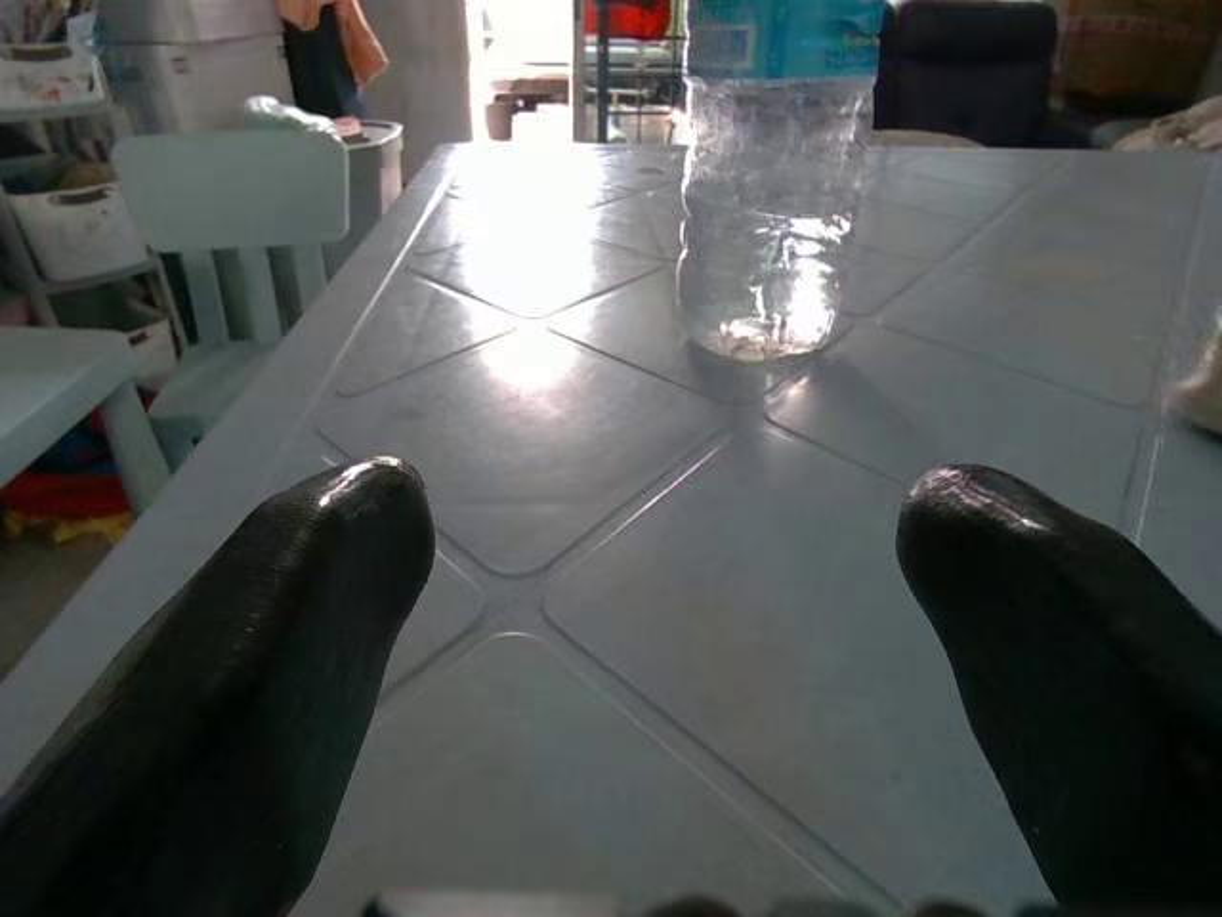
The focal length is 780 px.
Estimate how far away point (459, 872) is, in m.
0.122
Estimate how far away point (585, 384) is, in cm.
27.8
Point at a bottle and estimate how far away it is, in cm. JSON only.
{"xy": [783, 71], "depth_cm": 24.7}
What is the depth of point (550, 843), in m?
0.127
